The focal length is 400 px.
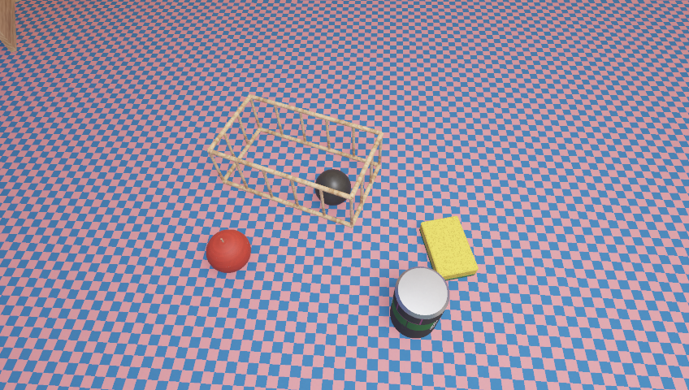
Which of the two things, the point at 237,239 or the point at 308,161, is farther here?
the point at 308,161

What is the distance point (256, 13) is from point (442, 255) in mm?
840

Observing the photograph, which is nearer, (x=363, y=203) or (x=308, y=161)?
(x=363, y=203)

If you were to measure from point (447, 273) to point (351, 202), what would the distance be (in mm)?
191

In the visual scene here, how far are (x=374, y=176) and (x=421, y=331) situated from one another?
0.307 metres

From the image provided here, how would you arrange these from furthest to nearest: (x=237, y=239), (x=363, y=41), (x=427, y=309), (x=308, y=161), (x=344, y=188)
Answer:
1. (x=363, y=41)
2. (x=308, y=161)
3. (x=344, y=188)
4. (x=237, y=239)
5. (x=427, y=309)

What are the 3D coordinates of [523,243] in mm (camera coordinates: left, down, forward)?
(-311, 84, 696)

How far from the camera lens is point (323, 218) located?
730mm

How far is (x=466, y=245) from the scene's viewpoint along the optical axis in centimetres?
66.7

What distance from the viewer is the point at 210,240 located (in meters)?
0.651

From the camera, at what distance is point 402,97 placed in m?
0.900

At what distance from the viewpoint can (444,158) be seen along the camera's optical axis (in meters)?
0.804

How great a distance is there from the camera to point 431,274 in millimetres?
554

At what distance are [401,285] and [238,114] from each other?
439mm

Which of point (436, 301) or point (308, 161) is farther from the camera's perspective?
point (308, 161)

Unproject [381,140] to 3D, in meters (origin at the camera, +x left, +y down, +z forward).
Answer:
(-0.067, -0.099, 0.725)

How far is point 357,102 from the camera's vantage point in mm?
896

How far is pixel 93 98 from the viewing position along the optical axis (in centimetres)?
92.7

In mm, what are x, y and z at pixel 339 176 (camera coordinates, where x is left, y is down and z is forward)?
(9, -32, 706)

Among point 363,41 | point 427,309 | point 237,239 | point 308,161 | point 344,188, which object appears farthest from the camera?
point 363,41

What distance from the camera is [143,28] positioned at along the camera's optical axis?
1070 millimetres

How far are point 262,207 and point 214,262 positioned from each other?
151 millimetres

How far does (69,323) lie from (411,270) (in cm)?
54.9
